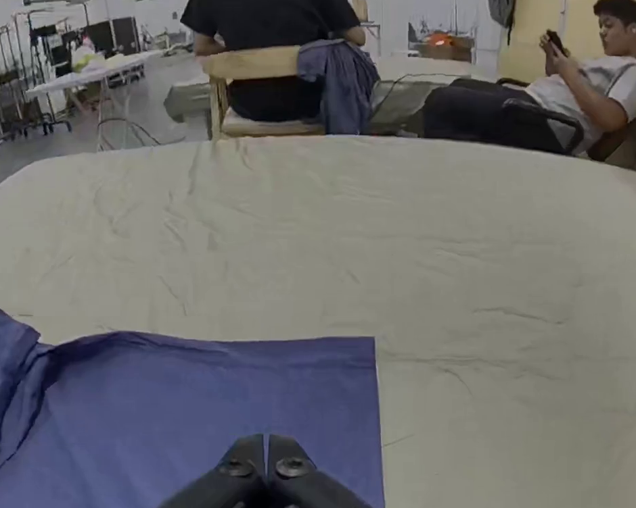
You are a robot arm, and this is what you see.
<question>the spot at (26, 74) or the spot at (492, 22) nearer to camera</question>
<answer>the spot at (492, 22)</answer>
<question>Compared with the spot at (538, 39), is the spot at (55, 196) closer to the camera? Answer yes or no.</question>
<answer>yes</answer>
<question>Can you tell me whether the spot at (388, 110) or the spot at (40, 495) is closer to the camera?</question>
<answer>the spot at (40, 495)</answer>
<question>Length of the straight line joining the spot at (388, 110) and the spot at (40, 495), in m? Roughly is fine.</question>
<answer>2.0 meters</answer>
